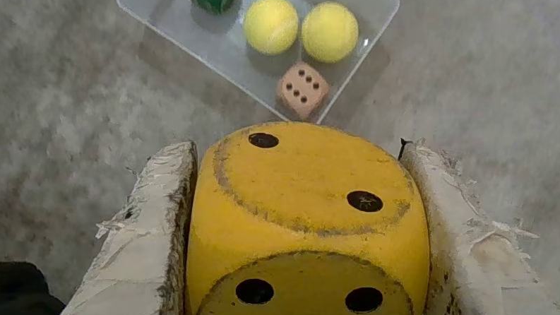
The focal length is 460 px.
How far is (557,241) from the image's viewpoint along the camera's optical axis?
1.848ft

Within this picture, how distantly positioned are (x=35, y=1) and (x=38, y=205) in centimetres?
26.2

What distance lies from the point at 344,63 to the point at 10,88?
42.5 cm

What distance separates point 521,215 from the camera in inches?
22.15

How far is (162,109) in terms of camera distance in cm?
57.3

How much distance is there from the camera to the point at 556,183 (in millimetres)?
566

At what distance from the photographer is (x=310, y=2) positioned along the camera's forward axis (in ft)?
1.89

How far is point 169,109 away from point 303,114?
0.562 feet

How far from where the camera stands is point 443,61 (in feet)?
1.88

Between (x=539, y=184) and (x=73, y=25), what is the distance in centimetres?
61.2

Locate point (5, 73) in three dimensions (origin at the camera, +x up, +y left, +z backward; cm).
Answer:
(10.7, 35.5, -57.6)

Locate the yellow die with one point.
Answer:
(307, 253)

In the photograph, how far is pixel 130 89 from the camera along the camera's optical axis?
0.57 m

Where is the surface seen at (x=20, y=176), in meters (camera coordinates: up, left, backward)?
(-0.025, 0.334, -0.569)

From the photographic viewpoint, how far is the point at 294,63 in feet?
1.87
